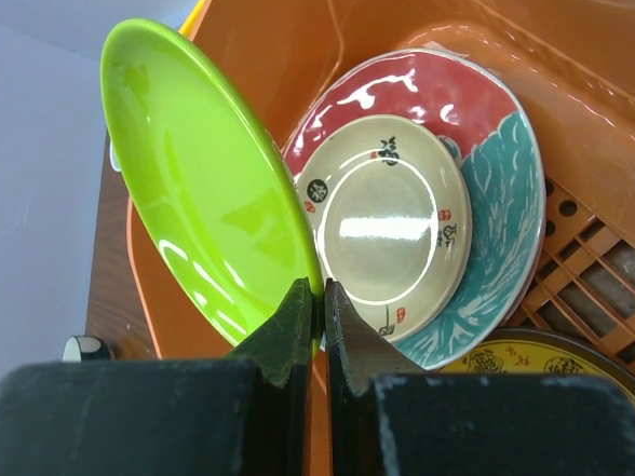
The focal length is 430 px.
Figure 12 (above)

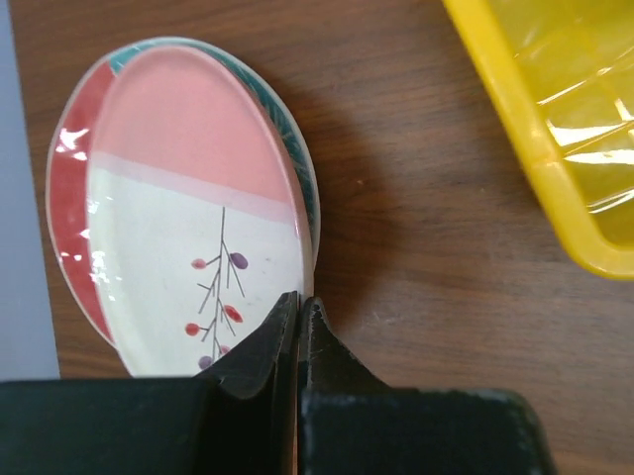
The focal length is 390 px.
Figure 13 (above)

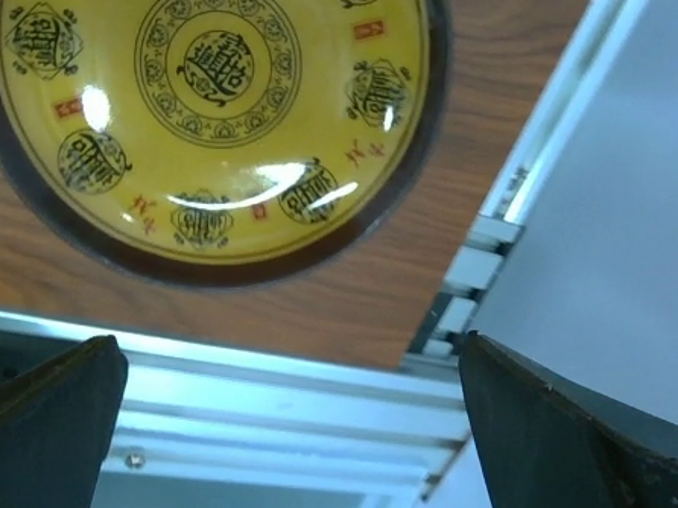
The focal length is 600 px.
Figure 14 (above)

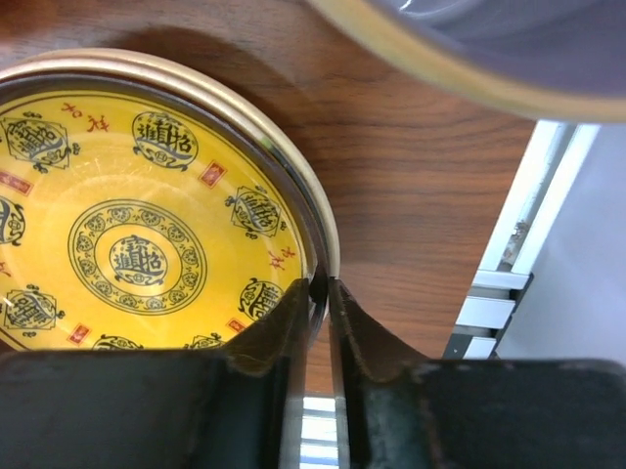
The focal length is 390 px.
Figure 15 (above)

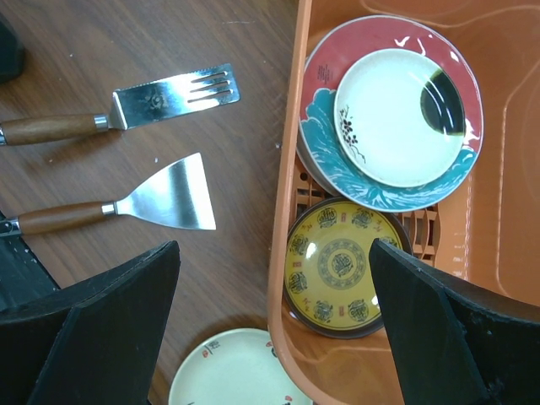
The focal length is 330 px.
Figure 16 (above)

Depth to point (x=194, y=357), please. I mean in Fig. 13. Maybe 22cm.
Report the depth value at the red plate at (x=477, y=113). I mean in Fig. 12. Roughly 25cm from the viewpoint.
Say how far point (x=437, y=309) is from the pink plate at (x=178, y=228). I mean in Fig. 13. Somewhere around 15cm.
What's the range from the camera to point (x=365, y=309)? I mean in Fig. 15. Estimated at 11cm.
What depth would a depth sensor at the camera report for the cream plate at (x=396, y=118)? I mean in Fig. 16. Its depth is about 36cm.
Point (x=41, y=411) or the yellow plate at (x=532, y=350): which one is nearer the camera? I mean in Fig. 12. Pretty sure it's point (x=41, y=411).
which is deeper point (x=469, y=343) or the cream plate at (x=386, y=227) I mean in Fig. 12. That's the cream plate at (x=386, y=227).
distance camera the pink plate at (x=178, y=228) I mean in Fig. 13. It's roughly 22cm from the lens.
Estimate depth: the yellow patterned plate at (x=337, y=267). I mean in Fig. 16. The camera is 36cm from the yellow patterned plate at (x=337, y=267).
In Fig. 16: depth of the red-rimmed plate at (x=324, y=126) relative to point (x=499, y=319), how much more Something like 29cm.
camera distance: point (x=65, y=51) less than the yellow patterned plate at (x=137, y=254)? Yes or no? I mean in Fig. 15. yes
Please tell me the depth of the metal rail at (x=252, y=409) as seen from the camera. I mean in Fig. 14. Somewhere near 31cm.
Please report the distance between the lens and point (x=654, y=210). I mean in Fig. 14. Its depth is about 27cm.
